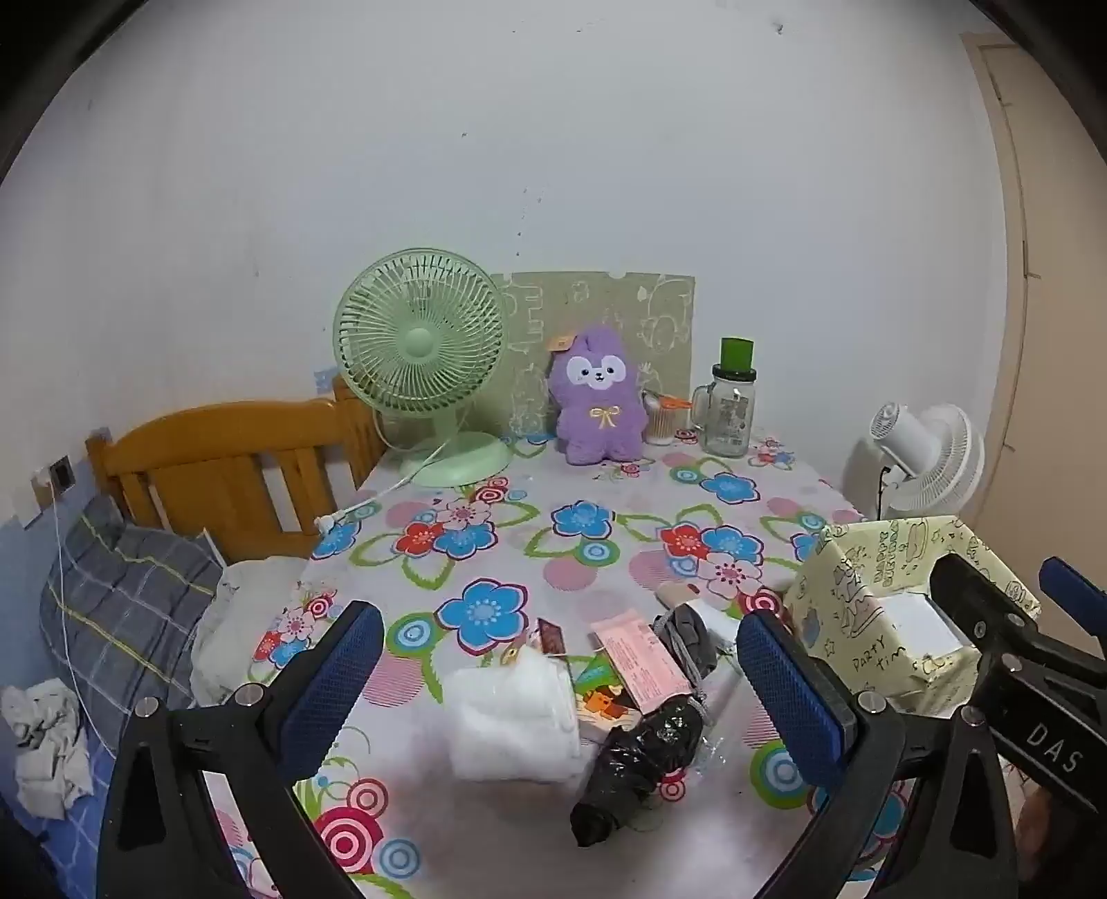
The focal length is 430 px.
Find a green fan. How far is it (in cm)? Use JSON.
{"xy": [421, 319], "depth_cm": 44.5}
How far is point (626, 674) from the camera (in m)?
0.267
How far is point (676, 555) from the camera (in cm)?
43.1
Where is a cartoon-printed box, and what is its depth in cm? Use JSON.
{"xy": [858, 604], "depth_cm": 22.4}
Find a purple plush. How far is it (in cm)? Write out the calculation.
Location: (601, 420)
Edge pixels: (558, 402), (638, 389)
Span in pixels = √((638 - 558)² + (402 - 389)²) = 81 px
Physical span ≈ 12.5 cm
Depth = focal length × physical span / span in pixels = 430 × 12.5 / 81 = 66.4 cm
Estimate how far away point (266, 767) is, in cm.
4.4
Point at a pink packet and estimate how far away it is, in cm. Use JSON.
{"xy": [643, 663], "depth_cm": 27.3}
